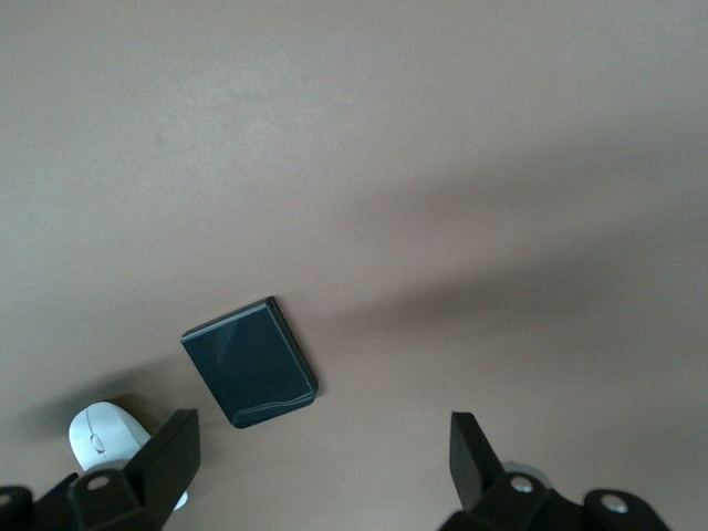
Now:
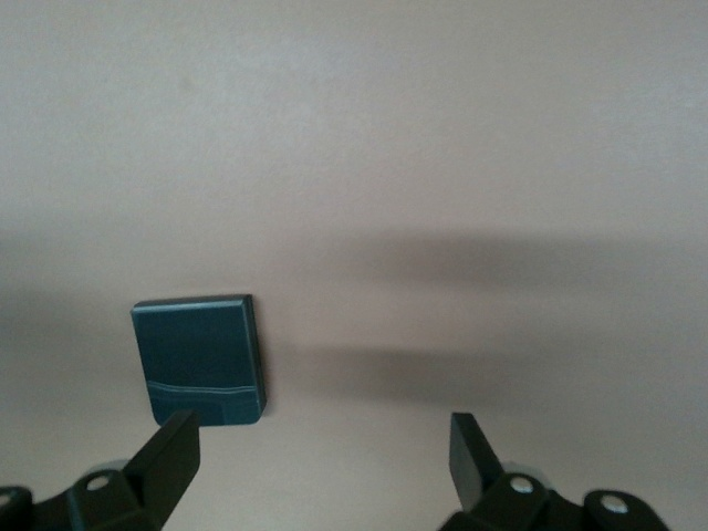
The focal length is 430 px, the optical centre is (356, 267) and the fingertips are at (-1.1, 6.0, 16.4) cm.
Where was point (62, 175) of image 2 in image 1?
[91, 249]
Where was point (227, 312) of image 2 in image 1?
[256, 317]
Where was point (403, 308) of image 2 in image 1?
[417, 256]
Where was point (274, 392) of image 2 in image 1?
[321, 370]
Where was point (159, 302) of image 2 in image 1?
[201, 326]
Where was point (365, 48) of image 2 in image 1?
[290, 52]
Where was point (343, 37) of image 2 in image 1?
[269, 50]
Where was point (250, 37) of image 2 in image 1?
[194, 80]
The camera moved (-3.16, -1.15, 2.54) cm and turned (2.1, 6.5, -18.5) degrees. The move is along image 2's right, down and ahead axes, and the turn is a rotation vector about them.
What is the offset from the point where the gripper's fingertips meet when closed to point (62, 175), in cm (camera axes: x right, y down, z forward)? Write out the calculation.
Same point in image 1: (91, 249)
Lens distortion: small
With the camera's turn undone = (91, 249) rotated by (-2.1, -6.5, 18.5) degrees = (40, 166)
Disparity in x = 40 - 62 = -22 px
Pixels from centre = 40 - 356 = -316 px
Depth = (focal length * move right - pixels from centre * move ahead) / disparity = (430 * (-3.16) - (-316) * 2.54) / (-22) = (-1358.8 - (-802.64)) / (-22) = -556.16 / (-22) = 25.3 cm
Right of the camera ≈ -17.6 cm
Down from the camera ≈ -5.5 cm
Offset = (right, down, depth) - fingertips = (-17.6, -5.5, 25.3) - (-1.1, 6.0, 16.4) = (-16.5, -11.5, 8.9) cm
Between the fingers? no
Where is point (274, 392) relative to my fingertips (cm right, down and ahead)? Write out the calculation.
Same point in image 1: (321, 370)
Lens distortion: small
With the camera's turn undone = (321, 370) rotated by (-2.1, -6.5, 18.5) degrees = (237, 364)
Disparity in x = 237 - 274 = -37 px
Pixels from centre = 237 - 356 = -119 px
Depth = (focal length * move right - pixels from centre * move ahead) / disparity = (430 * (-3.16) - (-119) * 2.54) / (-37) = (-1358.8 - (-302.26)) / (-37) = -1056.54 / (-37) = 28.6 cm
Right of the camera = (x - centre x) * depth / focal length = (274 - 356) * 28.6 / 430 = -5.5 cm
Down from the camera = (y - centre y) * depth / focal length = (392 - 267) * 28.6 / 430 = 8.3 cm
Offset = (right, down, depth) - fingertips = (-5.5, 8.3, 28.6) - (-1.1, 6.0, 16.4) = (-4.4, 2.3, 12.2) cm
Between the fingers? no
